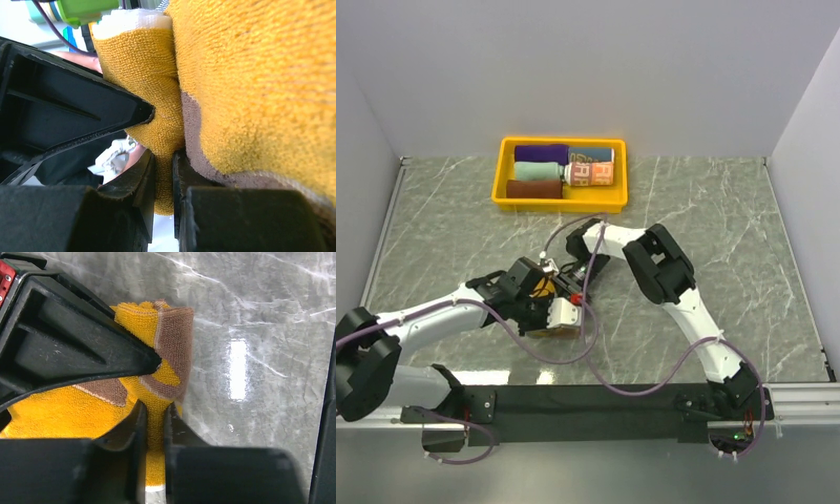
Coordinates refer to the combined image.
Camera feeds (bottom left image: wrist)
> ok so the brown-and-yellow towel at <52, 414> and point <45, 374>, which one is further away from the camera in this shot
the brown-and-yellow towel at <52, 414>
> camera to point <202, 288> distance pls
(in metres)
0.148 metres
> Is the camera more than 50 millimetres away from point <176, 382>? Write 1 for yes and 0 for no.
1
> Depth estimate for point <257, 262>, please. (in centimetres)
14.0 centimetres
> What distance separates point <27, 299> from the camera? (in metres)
0.094 metres
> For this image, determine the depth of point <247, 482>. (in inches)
1.2 inches
